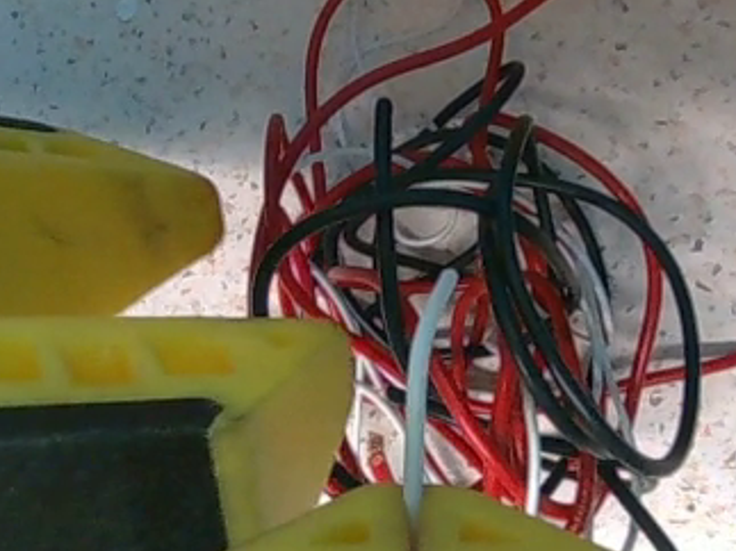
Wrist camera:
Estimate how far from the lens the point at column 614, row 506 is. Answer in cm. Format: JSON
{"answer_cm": 22.6}
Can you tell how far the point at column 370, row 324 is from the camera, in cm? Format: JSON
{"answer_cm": 22.3}
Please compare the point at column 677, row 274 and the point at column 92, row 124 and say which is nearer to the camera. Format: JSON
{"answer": "point at column 677, row 274"}
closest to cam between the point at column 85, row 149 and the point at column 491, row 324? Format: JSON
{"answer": "point at column 85, row 149"}
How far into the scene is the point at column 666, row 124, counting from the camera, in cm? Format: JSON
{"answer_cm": 21.7}
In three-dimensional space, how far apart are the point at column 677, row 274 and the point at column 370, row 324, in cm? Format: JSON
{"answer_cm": 7.4}
